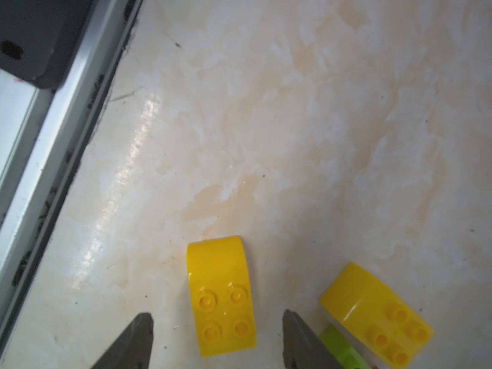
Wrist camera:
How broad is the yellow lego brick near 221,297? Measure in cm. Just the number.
3.0
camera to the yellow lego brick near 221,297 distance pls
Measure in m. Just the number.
0.106
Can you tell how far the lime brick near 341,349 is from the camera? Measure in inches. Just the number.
4.7
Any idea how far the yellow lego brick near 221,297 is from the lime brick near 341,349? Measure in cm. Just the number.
7.8
